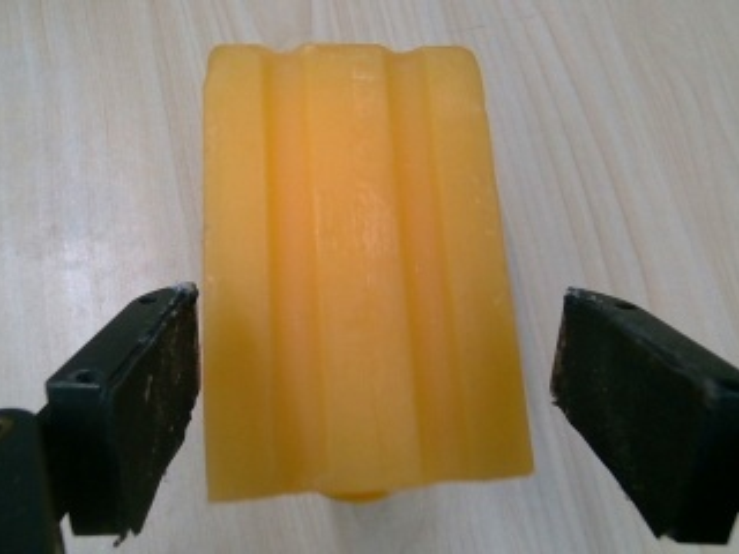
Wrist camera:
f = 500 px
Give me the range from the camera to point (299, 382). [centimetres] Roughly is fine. I'd say 11 centimetres.
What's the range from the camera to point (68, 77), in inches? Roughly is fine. About 8 inches from the camera.
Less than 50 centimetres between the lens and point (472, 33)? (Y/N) Y
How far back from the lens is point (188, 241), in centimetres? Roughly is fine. About 20 centimetres.
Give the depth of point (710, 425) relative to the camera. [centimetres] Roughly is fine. Close to 7 centimetres.
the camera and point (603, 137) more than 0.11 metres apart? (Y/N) Y
